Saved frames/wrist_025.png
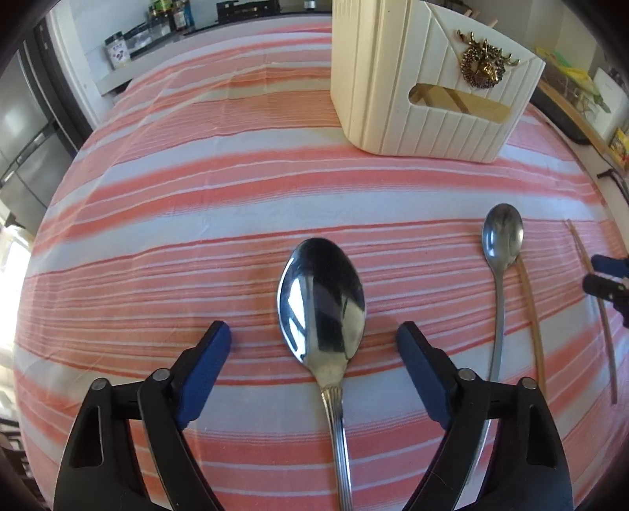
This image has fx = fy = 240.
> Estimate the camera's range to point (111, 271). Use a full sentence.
Relative to the camera, point (111, 271) sits at a depth of 130 millimeters.
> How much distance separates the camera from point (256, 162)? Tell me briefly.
Point (256, 162) has a depth from the camera of 166 millimeters.
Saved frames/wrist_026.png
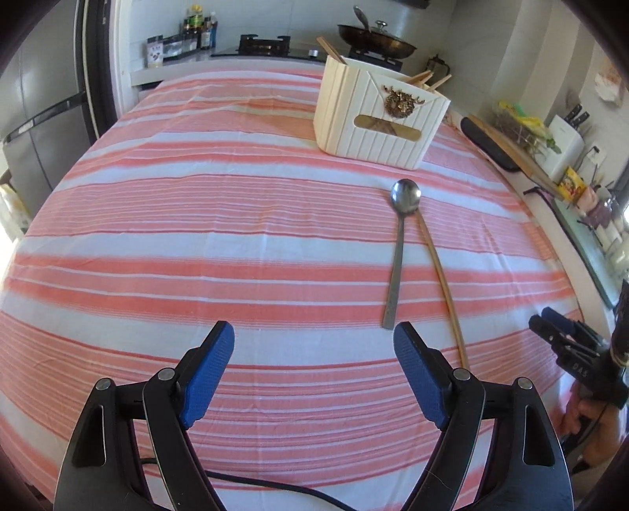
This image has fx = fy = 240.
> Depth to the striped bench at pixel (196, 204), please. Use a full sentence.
Seen from the camera, the striped bench at pixel (196, 204) lies at a depth of 208 millimeters.
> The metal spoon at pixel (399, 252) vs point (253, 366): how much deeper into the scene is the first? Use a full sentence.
Subtracting the depth of point (253, 366) from that of the metal spoon at pixel (399, 252) gives 80 millimeters.
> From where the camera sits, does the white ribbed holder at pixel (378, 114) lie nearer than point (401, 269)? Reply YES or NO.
NO
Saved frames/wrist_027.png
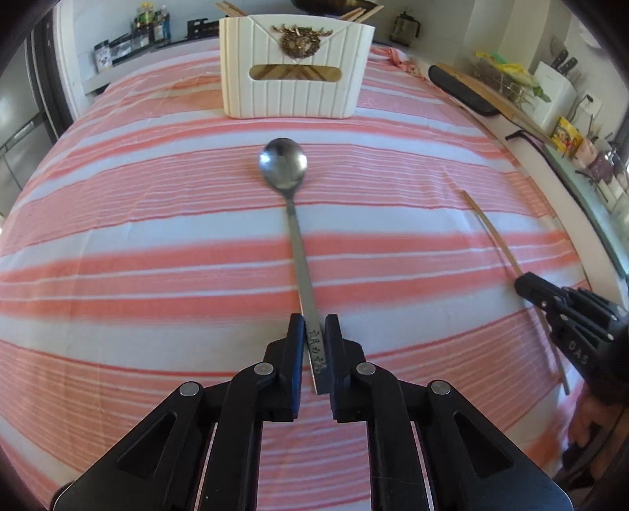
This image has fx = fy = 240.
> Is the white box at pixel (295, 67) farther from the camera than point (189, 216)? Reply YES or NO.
YES
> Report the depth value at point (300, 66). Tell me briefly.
In camera coordinates, point (300, 66) has a depth of 191 millimeters.
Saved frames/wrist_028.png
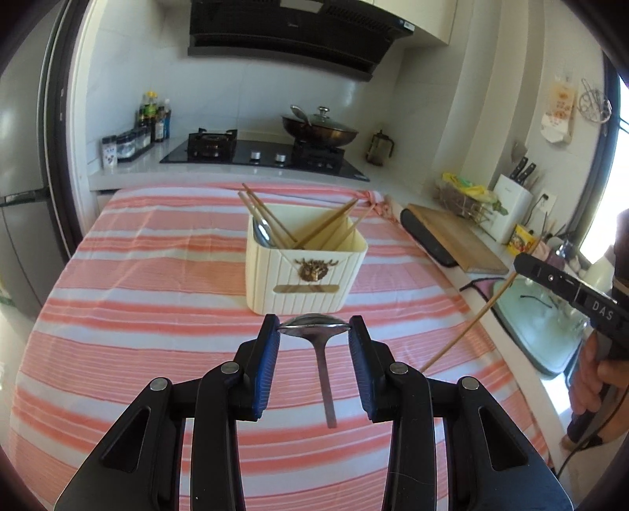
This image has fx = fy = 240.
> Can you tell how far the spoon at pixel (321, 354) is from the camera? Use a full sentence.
Looking through the camera, the spoon at pixel (321, 354) is about 123 millimeters away.
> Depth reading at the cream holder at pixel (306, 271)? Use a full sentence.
The camera is separated from the cream holder at pixel (306, 271) by 317 millimeters.
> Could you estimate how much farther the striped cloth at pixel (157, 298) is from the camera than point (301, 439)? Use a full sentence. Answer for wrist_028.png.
The depth of the striped cloth at pixel (157, 298) exceeds that of point (301, 439) by 101 millimeters.
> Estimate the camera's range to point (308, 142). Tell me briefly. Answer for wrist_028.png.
The range from the camera to point (308, 142) is 859 millimeters.
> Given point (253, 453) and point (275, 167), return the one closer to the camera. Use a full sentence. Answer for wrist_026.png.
In the depth comparison of point (253, 453) and point (275, 167), the closer one is point (253, 453).
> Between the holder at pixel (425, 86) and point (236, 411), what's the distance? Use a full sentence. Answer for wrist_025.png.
Between the holder at pixel (425, 86) and point (236, 411), the distance is 215 millimeters.
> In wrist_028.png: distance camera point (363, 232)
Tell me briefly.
Point (363, 232) is at a depth of 639 millimeters.
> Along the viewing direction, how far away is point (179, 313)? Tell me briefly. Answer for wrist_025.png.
Point (179, 313) appears at a camera distance of 119 millimeters.
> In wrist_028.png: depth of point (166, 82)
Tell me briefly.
Measured from the camera, point (166, 82) is 776 millimeters away.
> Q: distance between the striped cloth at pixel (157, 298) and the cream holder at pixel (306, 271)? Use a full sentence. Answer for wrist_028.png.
Between the striped cloth at pixel (157, 298) and the cream holder at pixel (306, 271), the distance is 242 millimeters.
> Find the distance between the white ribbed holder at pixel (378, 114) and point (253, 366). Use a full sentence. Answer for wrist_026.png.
Between the white ribbed holder at pixel (378, 114) and point (253, 366), the distance is 293 millimeters.
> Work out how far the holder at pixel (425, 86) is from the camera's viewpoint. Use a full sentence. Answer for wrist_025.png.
The holder at pixel (425, 86) is at a depth of 114 millimeters.
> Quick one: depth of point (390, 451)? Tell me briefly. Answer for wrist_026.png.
The distance from the camera to point (390, 451) is 114 millimeters.
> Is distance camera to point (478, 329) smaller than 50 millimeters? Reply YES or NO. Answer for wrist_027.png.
NO
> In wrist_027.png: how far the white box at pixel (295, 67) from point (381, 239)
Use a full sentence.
The 3D distance between the white box at pixel (295, 67) and point (381, 239) comes to 198 millimeters.
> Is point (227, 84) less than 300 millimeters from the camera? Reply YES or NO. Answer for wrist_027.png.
YES
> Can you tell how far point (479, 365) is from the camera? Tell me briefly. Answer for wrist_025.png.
Along the camera's viewing axis, point (479, 365) is 103 millimeters out.
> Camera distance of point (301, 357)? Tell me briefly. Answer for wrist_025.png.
In camera coordinates, point (301, 357) has a depth of 101 millimeters.
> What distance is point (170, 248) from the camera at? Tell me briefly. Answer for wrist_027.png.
The camera sees point (170, 248) at a depth of 142 millimeters.
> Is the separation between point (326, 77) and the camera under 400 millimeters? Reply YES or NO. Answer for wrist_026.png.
YES
